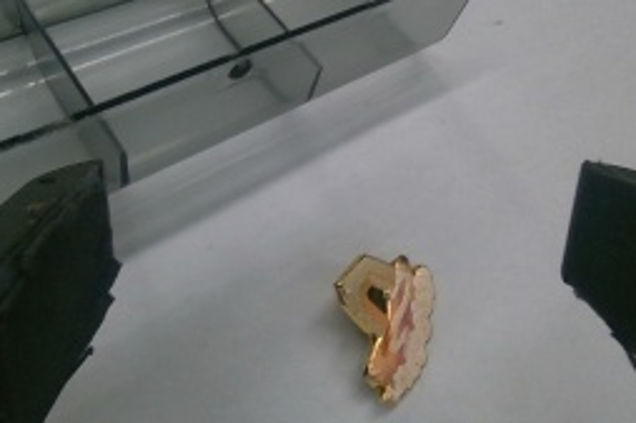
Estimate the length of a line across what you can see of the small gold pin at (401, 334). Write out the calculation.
True size ≈ 3.1 cm
Edge pixels: (375, 259), (417, 380)
Size in pixels = √((417 − 375)² + (380 − 259)²) = 128 px
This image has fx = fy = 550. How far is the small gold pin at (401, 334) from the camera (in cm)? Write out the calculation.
Depth = focal length × true size / size in pixels = 550 × 3.1 / 128 = 13.3 cm
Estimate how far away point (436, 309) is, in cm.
14.7
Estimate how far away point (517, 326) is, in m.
0.148
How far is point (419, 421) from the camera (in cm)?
13.0
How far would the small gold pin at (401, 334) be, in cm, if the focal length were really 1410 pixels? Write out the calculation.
Depth = focal length × true size / size in pixels = 1410 × 3.1 / 128 = 34.1 cm
